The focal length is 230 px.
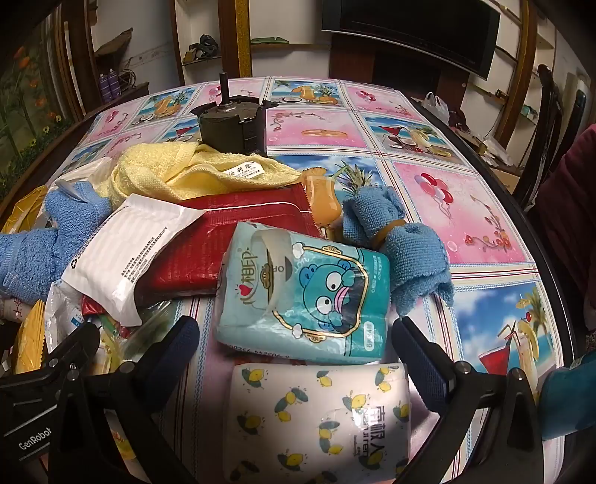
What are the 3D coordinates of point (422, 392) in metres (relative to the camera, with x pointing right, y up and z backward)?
(0.050, -0.056, -0.069)

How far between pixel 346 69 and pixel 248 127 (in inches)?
57.45

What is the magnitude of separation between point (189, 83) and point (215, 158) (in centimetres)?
141.4

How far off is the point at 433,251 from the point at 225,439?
12.5 centimetres

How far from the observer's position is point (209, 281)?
107 mm

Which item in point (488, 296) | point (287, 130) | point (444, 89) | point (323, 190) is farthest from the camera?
point (444, 89)

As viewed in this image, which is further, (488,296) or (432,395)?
(488,296)

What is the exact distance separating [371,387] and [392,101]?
48.1cm

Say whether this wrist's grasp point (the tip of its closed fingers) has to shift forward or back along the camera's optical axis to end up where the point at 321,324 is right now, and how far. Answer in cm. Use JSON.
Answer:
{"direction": "back", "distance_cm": 3.7}

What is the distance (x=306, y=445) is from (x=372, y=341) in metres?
0.053

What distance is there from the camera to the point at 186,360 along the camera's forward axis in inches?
3.45

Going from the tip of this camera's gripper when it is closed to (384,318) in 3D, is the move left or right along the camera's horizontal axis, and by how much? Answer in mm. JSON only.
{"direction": "right", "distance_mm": 41}

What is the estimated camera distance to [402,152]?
225 millimetres

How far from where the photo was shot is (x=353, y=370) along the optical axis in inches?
3.19

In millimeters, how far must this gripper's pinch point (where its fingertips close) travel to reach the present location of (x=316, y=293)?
39

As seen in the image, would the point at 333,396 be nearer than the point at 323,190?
Yes

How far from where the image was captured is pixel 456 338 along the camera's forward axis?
0.104m

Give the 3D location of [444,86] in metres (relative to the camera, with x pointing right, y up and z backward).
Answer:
(1.078, 1.195, -1.062)

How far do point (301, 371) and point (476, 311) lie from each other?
0.401 feet

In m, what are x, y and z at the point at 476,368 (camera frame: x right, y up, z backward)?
(0.107, -0.069, -0.091)

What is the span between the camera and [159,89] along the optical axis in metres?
1.101

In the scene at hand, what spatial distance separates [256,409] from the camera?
0.230 ft

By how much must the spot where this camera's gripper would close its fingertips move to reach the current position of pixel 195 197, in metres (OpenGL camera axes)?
(-0.067, 0.073, -0.011)

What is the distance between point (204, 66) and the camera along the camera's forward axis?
38.82 inches

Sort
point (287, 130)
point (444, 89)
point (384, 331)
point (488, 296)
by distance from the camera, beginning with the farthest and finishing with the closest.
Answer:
point (444, 89)
point (287, 130)
point (488, 296)
point (384, 331)

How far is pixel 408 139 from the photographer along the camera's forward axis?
0.252m

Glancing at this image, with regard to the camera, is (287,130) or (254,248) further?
(287,130)
